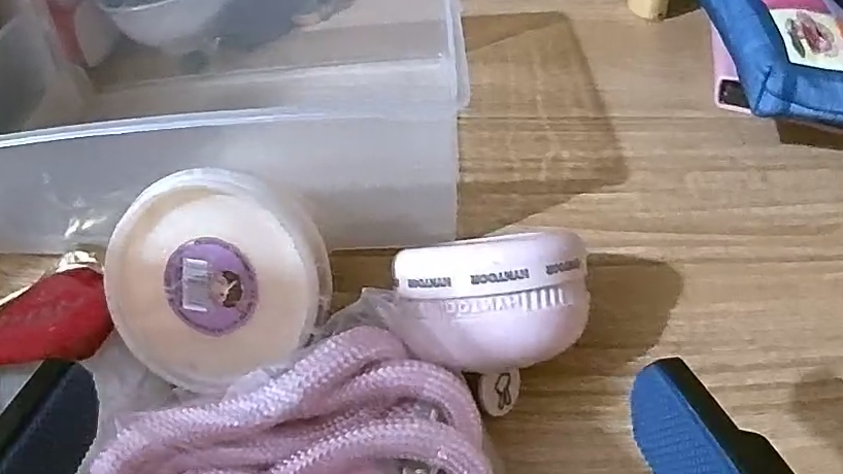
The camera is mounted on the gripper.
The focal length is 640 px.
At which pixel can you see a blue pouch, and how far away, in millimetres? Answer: 806,39, 233 mm
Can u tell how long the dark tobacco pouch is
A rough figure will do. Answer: no dark tobacco pouch in this image
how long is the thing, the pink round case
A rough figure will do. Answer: 57 mm
